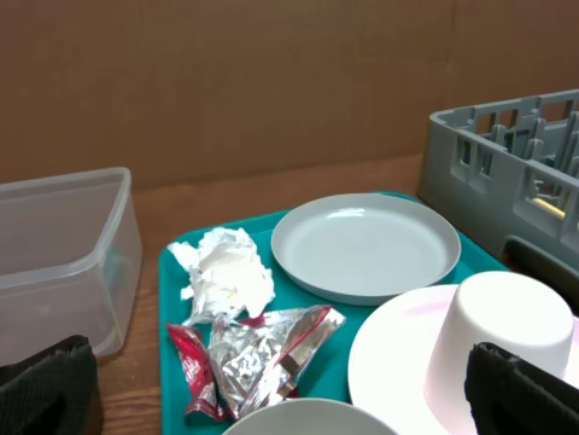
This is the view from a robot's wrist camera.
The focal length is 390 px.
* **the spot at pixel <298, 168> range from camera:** 0.632 m.
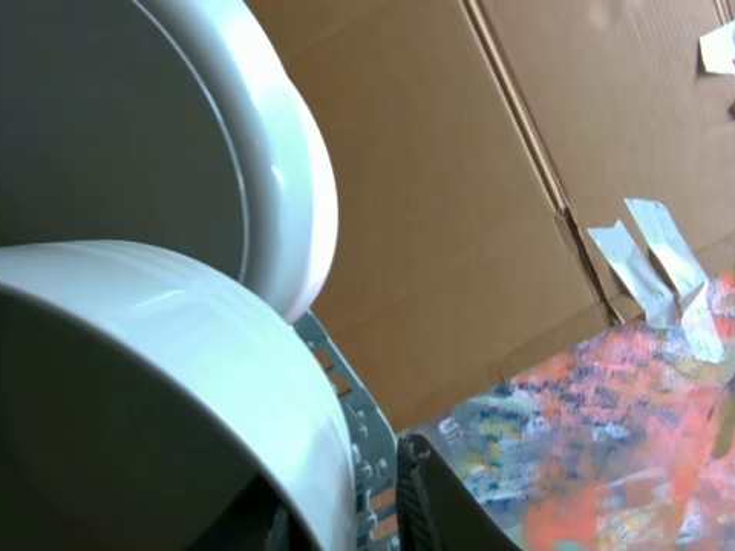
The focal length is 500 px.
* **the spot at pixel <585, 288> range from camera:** 0.792 m.
